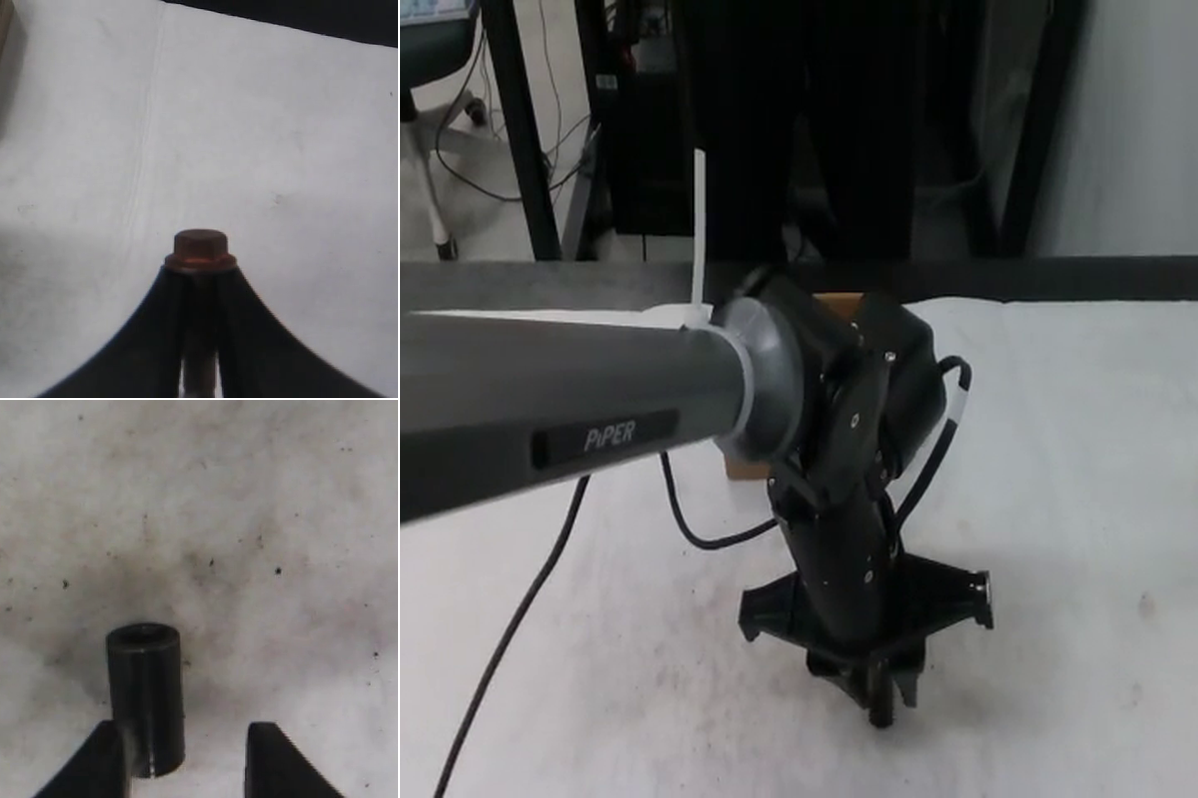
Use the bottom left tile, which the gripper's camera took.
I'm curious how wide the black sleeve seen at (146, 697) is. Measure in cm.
1.7 cm

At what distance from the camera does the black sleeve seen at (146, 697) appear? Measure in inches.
5.0 in

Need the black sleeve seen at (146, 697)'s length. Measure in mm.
37 mm

